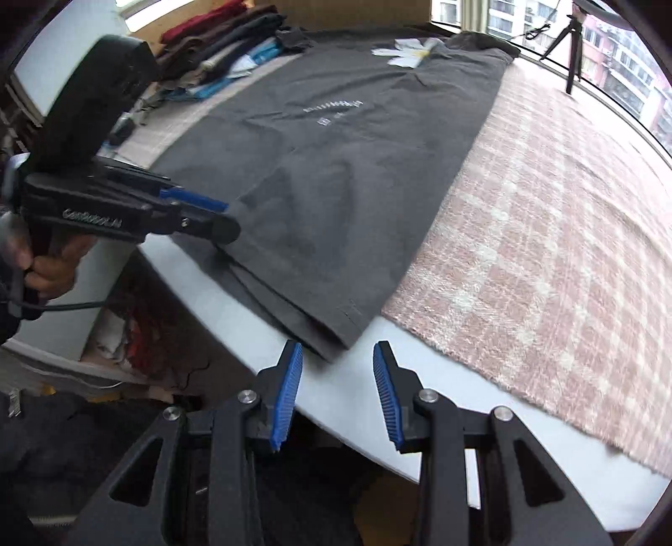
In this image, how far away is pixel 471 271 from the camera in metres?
0.144

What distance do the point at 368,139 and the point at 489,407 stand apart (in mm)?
212

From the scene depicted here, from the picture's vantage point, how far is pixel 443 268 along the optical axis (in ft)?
0.488

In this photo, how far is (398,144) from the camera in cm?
18.5

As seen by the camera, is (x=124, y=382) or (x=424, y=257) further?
(x=124, y=382)

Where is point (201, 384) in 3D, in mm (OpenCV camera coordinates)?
(-512, 398, 832)

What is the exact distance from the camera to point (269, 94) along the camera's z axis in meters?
0.263

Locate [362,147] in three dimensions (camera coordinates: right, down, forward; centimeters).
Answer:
(2.1, -10.6, 18.7)

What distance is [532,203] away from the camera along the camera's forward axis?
0.150 m

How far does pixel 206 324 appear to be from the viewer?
0.535 feet

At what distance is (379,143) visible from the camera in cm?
18.7

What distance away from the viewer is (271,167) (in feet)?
0.656

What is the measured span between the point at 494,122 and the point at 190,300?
1.071 feet

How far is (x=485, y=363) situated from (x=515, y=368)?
21 millimetres

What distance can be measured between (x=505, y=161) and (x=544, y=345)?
15.2 cm

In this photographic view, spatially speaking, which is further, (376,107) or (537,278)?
(376,107)

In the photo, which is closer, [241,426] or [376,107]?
[241,426]
